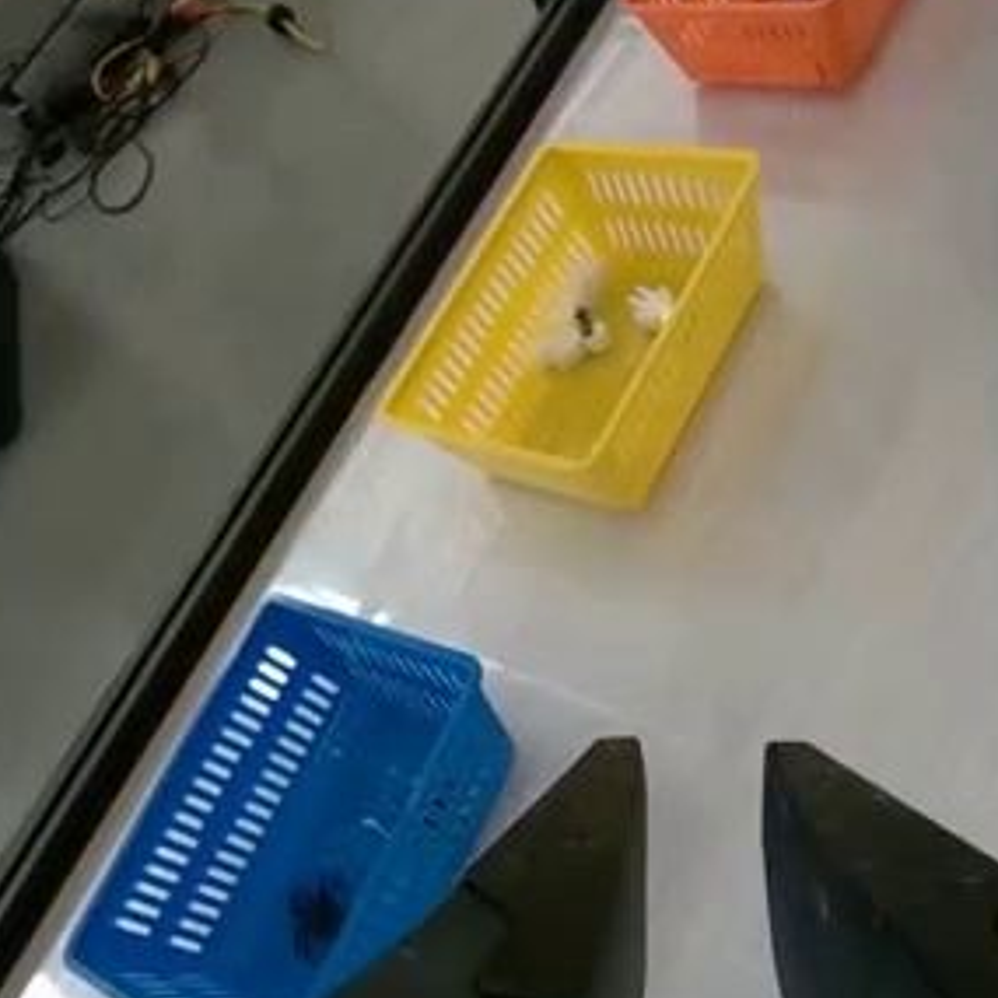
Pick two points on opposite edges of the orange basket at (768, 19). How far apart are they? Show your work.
Physical size ~ 11.4 cm
Edge pixels: (642, 19), (891, 19)
Size in pixels = 891 - 642 = 249 px
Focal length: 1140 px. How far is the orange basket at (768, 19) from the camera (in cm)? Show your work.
Depth = focal length * physical size / size in pixels = 1140 * 11.4 / 249 = 52.2 cm
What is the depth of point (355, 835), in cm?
44.2
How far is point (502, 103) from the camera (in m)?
0.604
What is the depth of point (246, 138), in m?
2.511
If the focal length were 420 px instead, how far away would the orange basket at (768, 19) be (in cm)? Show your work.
Depth = focal length * physical size / size in pixels = 420 * 11.4 / 249 = 19.2 cm
